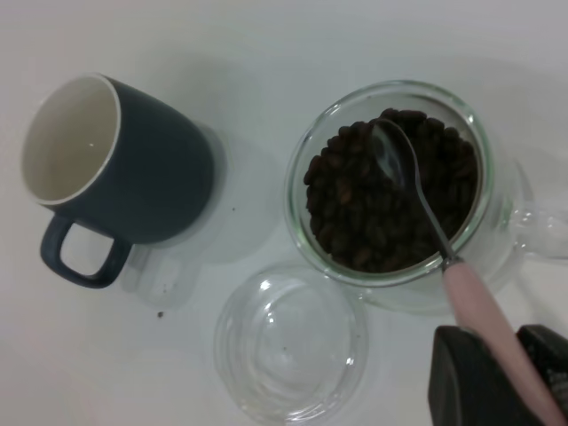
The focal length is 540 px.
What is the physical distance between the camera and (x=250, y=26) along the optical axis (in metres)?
0.392

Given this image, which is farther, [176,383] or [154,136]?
[176,383]

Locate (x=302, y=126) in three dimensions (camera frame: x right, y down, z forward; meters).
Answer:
(0.014, -0.059, 0.348)

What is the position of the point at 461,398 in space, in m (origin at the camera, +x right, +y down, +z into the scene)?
(0.031, 0.031, 0.093)

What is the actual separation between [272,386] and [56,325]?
0.186 m

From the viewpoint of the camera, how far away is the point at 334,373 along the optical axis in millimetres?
296

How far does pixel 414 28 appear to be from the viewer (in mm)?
330

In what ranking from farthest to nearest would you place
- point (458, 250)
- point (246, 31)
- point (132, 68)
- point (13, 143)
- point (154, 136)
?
point (13, 143)
point (132, 68)
point (246, 31)
point (154, 136)
point (458, 250)

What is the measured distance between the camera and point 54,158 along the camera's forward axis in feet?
1.082

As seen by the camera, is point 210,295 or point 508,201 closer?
point 508,201

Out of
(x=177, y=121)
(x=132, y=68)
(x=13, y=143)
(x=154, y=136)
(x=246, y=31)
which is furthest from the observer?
(x=13, y=143)

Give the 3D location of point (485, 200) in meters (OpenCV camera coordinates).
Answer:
(0.076, -0.007, 0.200)

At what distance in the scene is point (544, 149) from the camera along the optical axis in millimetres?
276

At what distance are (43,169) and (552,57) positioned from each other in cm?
29.1

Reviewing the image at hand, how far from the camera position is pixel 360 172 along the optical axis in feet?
0.778

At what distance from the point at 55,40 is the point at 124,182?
272 mm

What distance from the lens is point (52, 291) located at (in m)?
0.413

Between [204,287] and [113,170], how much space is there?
10.0 centimetres

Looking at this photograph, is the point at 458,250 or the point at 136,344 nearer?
the point at 458,250

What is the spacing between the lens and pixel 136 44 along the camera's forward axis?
44.5 cm

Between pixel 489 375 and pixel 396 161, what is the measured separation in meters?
0.109

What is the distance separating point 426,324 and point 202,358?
5.50 inches

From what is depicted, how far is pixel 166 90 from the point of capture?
0.415m
